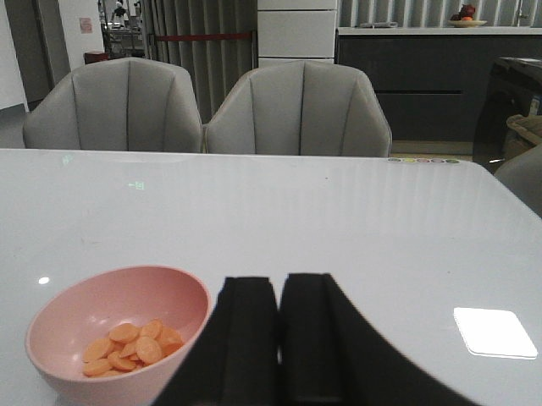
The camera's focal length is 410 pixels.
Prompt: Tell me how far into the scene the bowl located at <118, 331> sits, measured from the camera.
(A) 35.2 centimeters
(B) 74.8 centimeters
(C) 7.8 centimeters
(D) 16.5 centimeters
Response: A

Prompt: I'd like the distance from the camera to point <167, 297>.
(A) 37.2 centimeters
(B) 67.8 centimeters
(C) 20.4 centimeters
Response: A

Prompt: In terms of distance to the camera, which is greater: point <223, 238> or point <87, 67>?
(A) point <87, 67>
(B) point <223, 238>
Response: A

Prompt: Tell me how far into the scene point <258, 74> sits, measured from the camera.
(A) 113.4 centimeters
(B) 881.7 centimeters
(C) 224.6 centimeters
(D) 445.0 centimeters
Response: A

